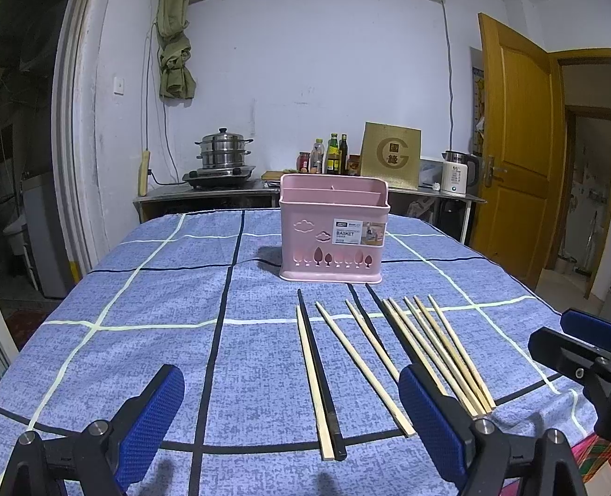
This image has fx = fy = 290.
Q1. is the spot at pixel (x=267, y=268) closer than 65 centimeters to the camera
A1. Yes

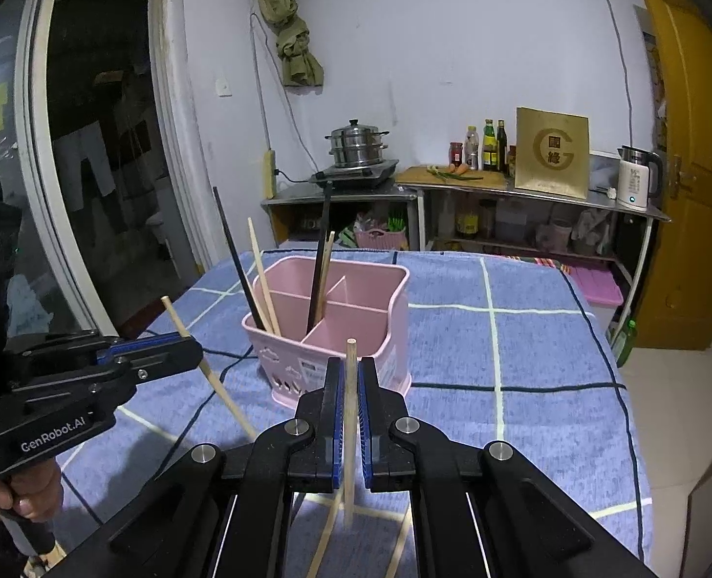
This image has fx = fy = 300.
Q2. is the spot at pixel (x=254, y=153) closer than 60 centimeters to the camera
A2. No

